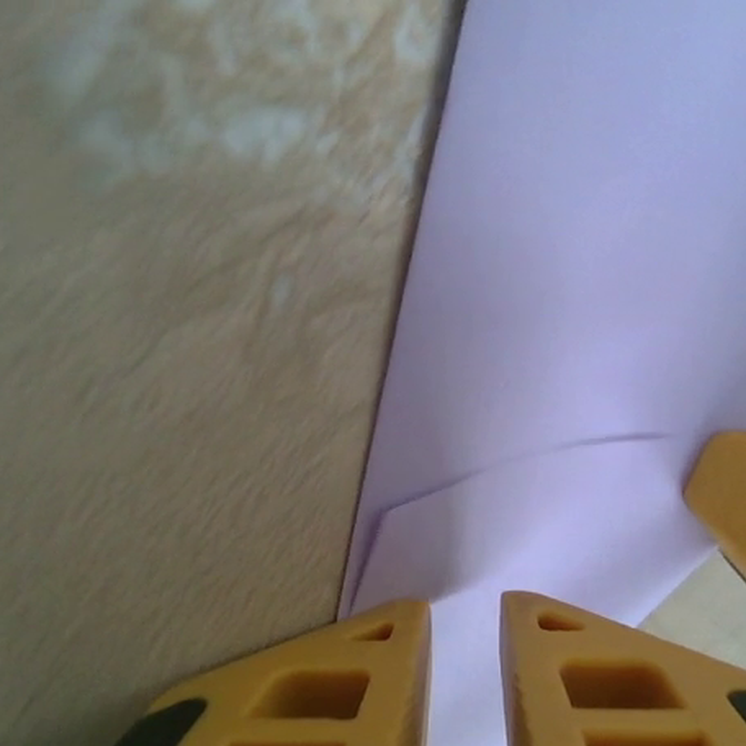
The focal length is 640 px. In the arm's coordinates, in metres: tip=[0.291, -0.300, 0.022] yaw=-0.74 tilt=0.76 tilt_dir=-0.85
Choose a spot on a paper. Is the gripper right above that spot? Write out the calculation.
Paper: pixel (627, 278)
Where the gripper would land: (444, 607)
Gap right in the image ≈ 0.036 m
Gap up in the image ≈ 0.044 m
Image right, in the arm's axes = (cos(yaw), sin(yaw)) = (cos(-0.74), sin(-0.74)) = (0.738, -0.674)
Image up, in the arm's axes = (-sin(yaw), cos(yaw)) = (0.674, 0.738)
Move = gap right × image right + gap up × image up = 0.036 × (0.738, -0.674) + 0.044 × (0.674, 0.738) = (0.056, 0.008) m
Goal = tip + move = (0.291, -0.300) + (0.056, 0.008) = (0.347, -0.292) m
Distance to move = √(0.056² + 0.008²) = 0.057 m
Lined up (within 0.02 m)? 0.057 ≥ 0.02, so no
